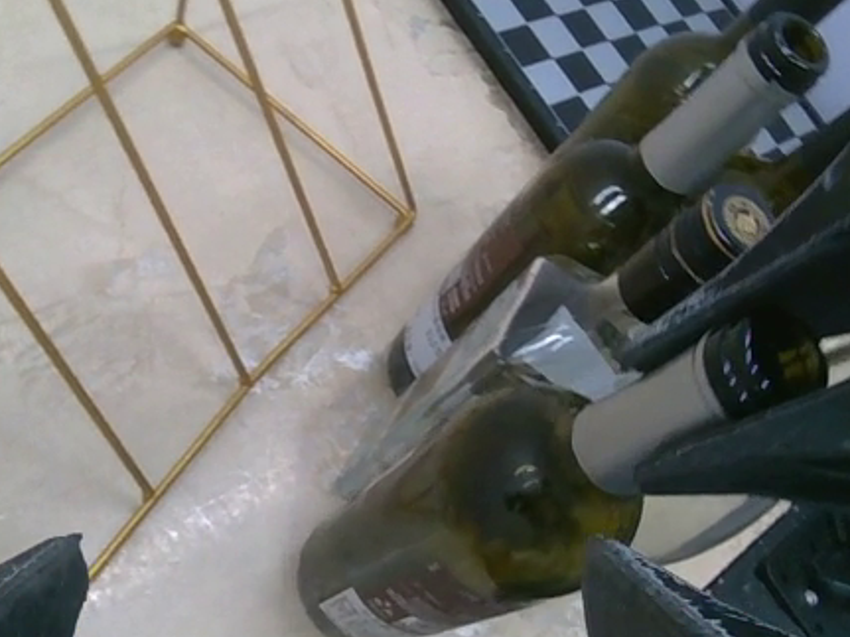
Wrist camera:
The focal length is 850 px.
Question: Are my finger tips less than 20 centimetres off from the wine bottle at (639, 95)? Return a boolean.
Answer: False

